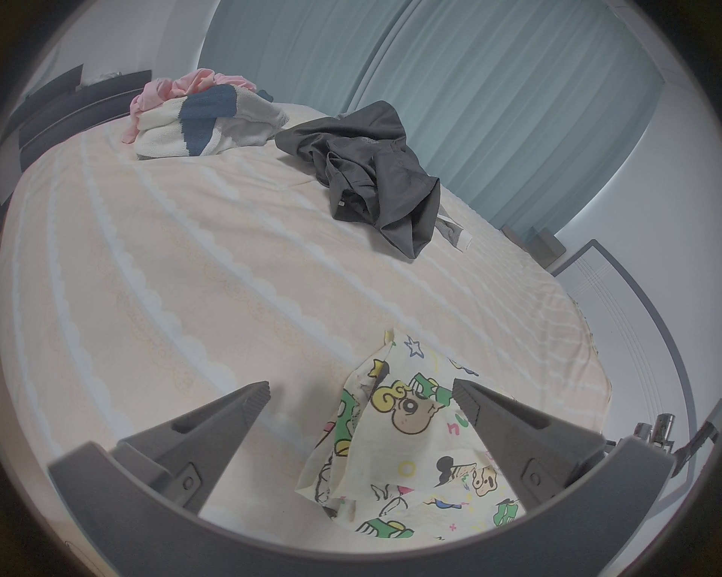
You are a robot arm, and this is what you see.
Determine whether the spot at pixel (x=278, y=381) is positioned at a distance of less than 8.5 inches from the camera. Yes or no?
Yes.
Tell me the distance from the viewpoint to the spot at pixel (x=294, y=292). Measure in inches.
6.9
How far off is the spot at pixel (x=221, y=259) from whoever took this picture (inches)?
6.3
